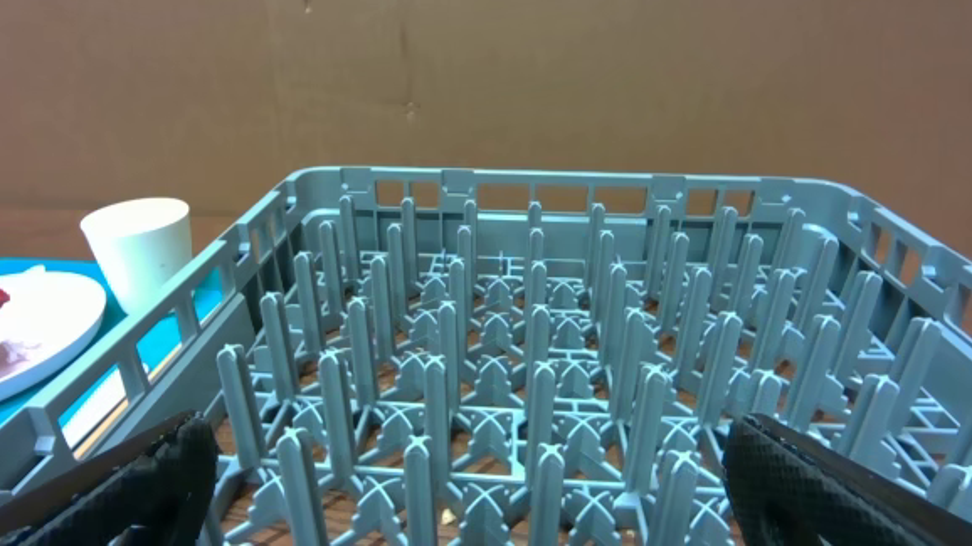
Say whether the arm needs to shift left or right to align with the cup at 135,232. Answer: left
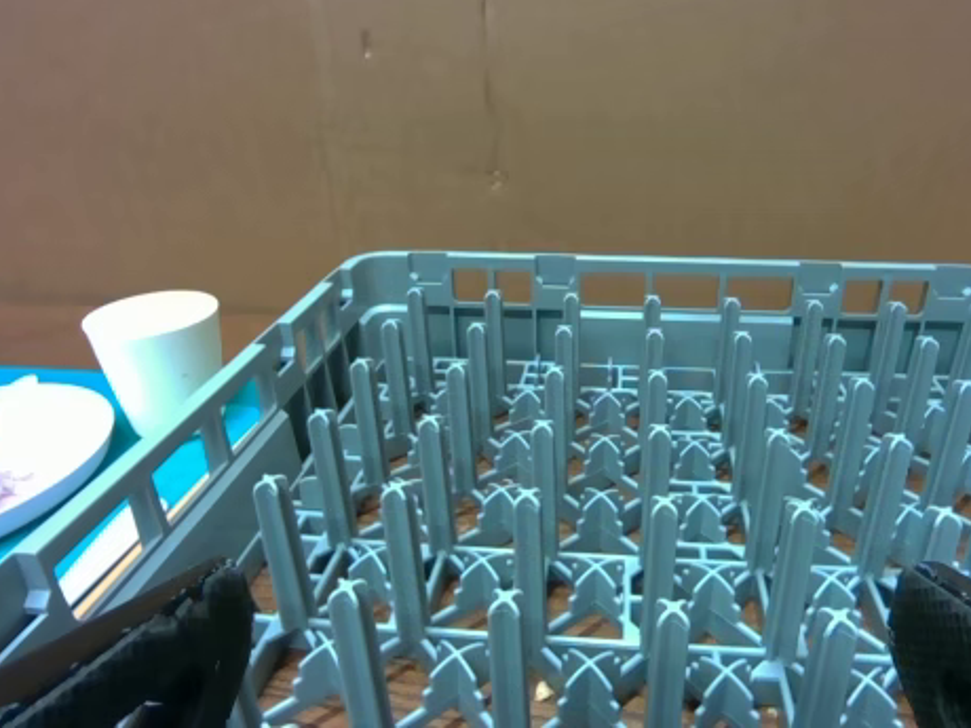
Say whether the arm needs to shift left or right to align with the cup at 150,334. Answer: left
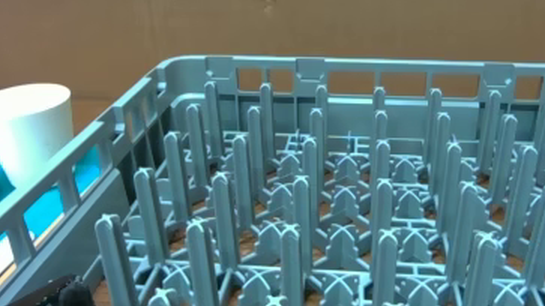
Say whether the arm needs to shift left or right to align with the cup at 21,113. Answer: left
